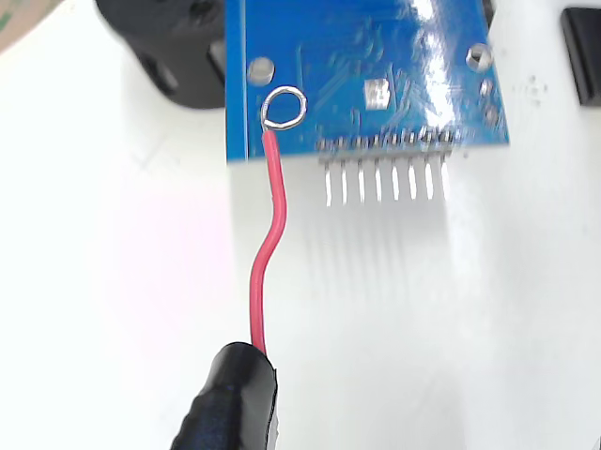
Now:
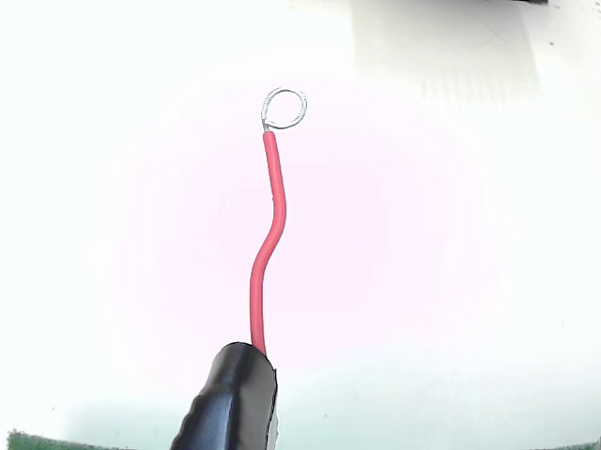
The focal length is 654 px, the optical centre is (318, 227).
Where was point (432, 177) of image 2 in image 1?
[324, 360]
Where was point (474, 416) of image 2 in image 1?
out of view
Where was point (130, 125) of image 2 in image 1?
[31, 303]
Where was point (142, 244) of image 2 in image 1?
[64, 431]
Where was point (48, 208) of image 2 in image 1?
out of view
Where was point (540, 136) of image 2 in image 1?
[450, 296]
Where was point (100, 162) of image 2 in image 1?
[13, 345]
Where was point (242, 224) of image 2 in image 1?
[145, 415]
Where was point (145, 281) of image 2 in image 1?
out of view
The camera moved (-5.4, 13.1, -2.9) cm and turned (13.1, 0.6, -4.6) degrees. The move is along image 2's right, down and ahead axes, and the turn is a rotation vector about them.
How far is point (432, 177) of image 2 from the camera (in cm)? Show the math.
Match in image 1: (324, 360)
Lens distortion: small
With the camera's turn undone = (324, 360) rotated by (-13.1, -0.6, 4.6) degrees = (299, 526)
Shift in y = 526 - 177 = 349 px
Pixels from centre = 526 - 227 = 299 px
Depth = (focal length × move down - pixels from centre × move ahead) / shift = (654 × 13.1 - 299 × (-2.9)) / 349 = (8567.4 - (-867.1)) / 349 = 9434.5 / 349 = 27.0 cm
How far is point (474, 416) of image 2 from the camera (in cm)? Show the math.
Match in image 1: out of view, so can't triangulate
Estimated depth ≈ 22.6 cm
